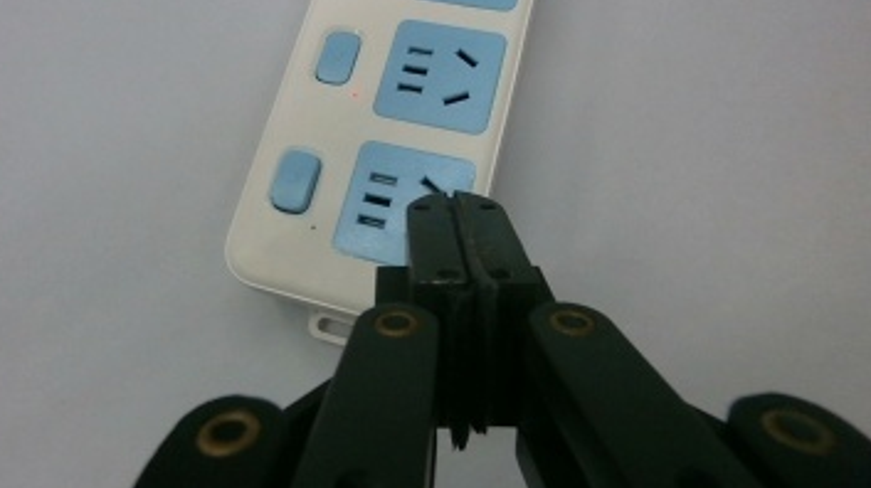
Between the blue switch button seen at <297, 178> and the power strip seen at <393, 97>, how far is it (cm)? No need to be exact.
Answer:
4 centimetres
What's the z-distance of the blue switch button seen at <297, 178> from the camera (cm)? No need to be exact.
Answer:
16 centimetres
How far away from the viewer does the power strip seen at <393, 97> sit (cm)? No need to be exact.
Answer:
16 centimetres
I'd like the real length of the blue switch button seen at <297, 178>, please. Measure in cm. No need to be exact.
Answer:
2 centimetres
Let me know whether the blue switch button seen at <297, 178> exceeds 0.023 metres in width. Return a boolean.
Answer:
False
